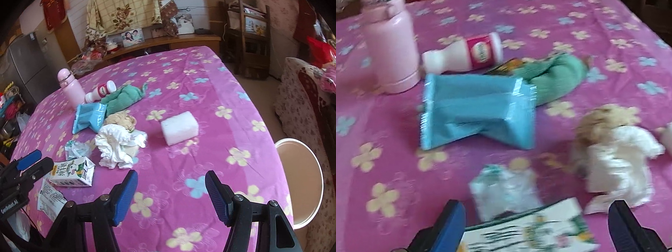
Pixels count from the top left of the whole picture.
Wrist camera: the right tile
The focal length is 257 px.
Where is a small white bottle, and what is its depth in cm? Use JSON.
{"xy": [464, 57], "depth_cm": 33.4}
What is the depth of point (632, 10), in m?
1.284
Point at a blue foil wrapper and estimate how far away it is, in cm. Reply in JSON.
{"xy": [477, 115], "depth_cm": 25.8}
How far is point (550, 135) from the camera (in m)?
0.289
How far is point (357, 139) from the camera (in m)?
0.264
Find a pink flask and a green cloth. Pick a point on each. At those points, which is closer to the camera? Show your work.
Pink flask: pixel (387, 35), depth ≈ 25.9 cm
Green cloth: pixel (556, 79), depth ≈ 30.5 cm
Comparison: 25.9 < 30.5
Closer to the camera: pink flask
